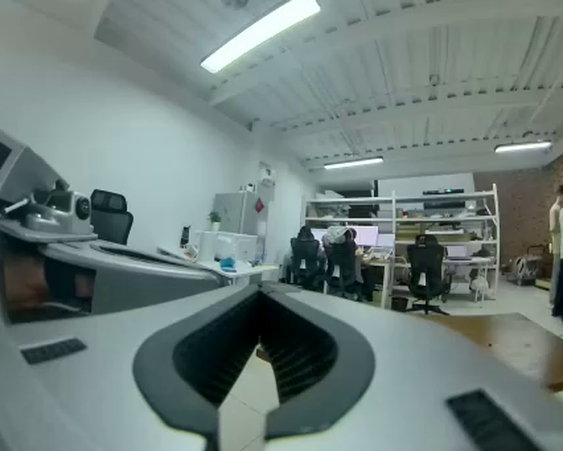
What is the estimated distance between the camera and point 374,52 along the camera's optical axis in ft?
4.906

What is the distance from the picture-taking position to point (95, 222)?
4.189ft

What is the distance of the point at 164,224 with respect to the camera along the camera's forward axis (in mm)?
1975

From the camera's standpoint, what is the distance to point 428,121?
256.2cm

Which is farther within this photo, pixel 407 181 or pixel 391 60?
pixel 407 181

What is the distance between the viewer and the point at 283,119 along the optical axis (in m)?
2.975

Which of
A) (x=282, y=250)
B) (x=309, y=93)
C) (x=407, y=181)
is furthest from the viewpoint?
(x=407, y=181)

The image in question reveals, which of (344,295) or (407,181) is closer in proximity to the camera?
(344,295)

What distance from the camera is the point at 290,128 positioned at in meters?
3.273

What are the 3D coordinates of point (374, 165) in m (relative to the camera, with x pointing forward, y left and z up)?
(4.274, -2.170, 1.295)

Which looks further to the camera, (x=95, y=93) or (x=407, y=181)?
(x=407, y=181)

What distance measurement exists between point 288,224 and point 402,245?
223.9 cm

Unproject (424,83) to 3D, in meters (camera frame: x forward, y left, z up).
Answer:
(1.811, -1.838, 1.623)

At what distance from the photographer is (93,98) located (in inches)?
45.27

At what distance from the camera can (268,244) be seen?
332.0 centimetres

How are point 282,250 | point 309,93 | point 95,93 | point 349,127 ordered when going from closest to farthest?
point 95,93 → point 309,93 → point 349,127 → point 282,250

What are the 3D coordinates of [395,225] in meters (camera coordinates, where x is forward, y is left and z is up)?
(3.599, -2.163, -0.057)

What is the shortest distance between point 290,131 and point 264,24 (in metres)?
2.370

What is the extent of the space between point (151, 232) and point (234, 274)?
1197mm

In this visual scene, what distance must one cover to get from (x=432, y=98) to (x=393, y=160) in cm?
206.1

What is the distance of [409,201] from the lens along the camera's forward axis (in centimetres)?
372.1

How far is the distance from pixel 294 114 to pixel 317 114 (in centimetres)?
37.6

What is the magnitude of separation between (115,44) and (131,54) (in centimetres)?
23.3
